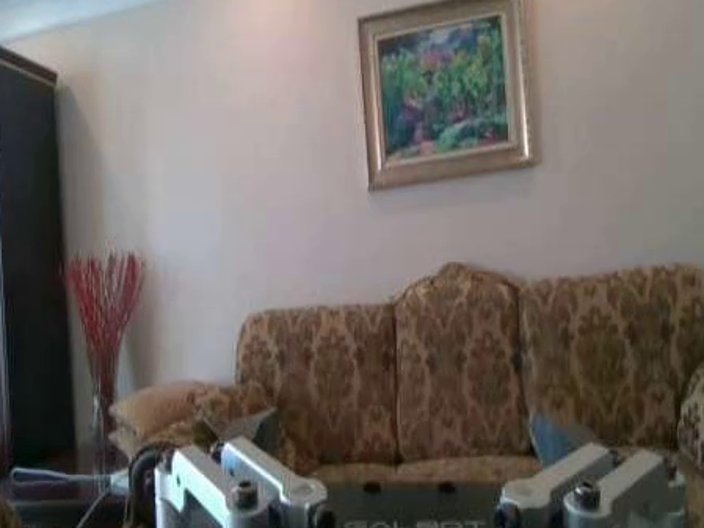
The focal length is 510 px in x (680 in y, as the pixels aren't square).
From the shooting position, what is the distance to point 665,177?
223.7 centimetres

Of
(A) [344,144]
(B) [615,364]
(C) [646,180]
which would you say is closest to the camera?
(B) [615,364]

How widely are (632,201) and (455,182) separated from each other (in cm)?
80.7

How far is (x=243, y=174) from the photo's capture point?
8.957ft

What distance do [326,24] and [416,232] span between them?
3.076 ft

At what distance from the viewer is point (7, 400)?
2.561 meters

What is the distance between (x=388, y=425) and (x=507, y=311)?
2.039 ft

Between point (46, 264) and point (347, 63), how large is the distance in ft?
6.027

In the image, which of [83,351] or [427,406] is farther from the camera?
[83,351]

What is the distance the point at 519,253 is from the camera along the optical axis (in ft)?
7.836

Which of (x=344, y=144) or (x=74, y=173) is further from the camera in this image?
(x=74, y=173)

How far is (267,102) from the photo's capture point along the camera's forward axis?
2.707 m

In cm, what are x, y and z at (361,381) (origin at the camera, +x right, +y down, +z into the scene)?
(4.2, 38.0, 221.1)

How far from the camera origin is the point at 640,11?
7.438ft

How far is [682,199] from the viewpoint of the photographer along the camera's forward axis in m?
2.217

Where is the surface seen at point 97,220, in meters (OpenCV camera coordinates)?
(-1.436, -0.188, 2.934)

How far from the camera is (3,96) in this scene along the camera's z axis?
2.677m

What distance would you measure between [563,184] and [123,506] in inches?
83.61

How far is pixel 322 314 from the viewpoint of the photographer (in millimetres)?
2329

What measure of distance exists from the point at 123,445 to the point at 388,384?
120.3 cm

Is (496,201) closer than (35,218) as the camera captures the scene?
Yes

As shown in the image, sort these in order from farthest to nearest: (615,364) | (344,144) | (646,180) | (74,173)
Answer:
(74,173)
(344,144)
(646,180)
(615,364)

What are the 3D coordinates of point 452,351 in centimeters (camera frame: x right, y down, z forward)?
(42.6, 27.7, 214.7)
